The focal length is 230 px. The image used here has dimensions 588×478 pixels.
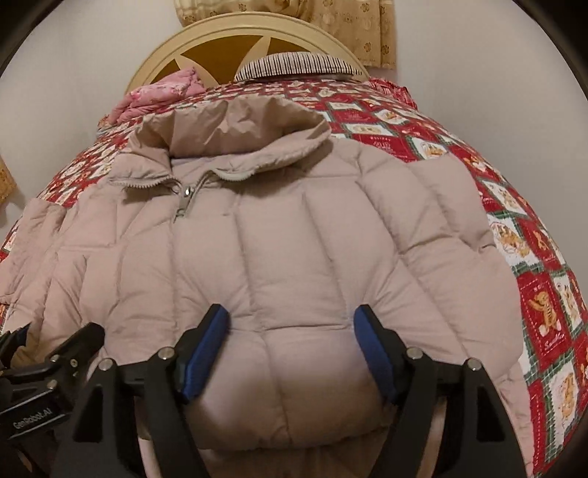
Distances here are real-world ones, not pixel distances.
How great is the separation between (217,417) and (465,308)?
0.411 feet

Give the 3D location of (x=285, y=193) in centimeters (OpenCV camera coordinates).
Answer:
(-0.2, -4.4, 16.9)

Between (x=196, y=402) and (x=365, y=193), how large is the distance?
154mm

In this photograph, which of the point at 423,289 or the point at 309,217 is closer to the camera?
the point at 423,289

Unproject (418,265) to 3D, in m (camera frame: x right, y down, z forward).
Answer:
(0.071, 0.008, 0.109)

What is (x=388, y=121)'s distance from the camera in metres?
0.371

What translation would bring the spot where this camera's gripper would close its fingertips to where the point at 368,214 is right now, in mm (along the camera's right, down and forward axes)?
(49, -59, 7)

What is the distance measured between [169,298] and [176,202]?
112mm

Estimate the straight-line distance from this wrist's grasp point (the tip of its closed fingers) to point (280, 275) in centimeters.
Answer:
3.1

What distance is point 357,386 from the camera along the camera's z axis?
0.074 m

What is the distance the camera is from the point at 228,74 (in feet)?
3.509

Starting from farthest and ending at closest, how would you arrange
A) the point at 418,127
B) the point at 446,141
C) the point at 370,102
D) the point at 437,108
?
the point at 437,108, the point at 370,102, the point at 418,127, the point at 446,141

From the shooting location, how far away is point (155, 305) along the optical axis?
0.101m

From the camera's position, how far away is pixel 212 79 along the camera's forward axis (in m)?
1.079

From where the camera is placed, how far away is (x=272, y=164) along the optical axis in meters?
0.162

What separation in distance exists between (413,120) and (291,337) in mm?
542

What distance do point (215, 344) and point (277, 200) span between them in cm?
11.0

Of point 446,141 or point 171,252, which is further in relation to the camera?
point 446,141

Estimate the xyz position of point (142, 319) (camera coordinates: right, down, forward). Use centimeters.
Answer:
(-7.6, 3.6, 9.6)

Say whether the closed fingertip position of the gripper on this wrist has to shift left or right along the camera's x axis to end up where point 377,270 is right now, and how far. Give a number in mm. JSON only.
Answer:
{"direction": "right", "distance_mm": 45}

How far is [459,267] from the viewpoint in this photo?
4.08 inches

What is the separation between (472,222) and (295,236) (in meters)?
0.120

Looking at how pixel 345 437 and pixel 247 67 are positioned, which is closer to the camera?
pixel 345 437

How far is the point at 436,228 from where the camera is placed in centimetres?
11.7

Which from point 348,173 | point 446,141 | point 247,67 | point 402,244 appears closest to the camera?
point 402,244

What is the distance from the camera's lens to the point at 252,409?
69mm

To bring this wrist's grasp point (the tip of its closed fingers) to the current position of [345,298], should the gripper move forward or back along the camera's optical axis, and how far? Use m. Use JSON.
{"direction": "back", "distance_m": 0.027}
